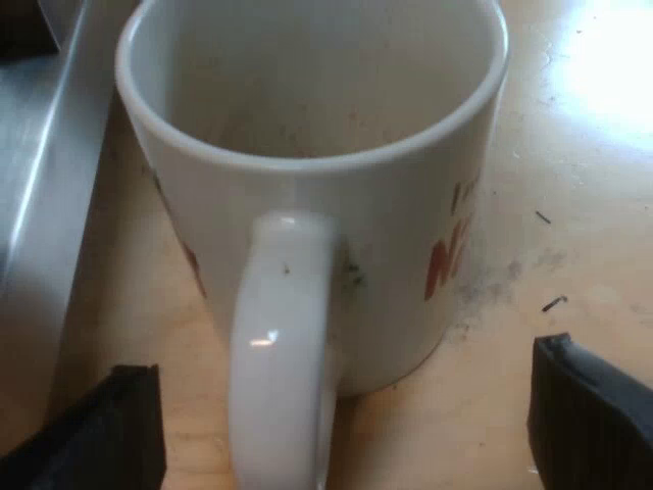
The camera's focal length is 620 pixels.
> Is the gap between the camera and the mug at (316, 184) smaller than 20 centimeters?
yes
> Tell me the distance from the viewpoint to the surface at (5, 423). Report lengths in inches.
Roughly 5.9 inches from the viewpoint.
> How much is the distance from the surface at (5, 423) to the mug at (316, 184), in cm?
Just about 10.0 centimeters.
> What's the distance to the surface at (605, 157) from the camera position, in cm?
Its depth is about 24.6 centimeters.
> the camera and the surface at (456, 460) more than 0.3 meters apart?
no
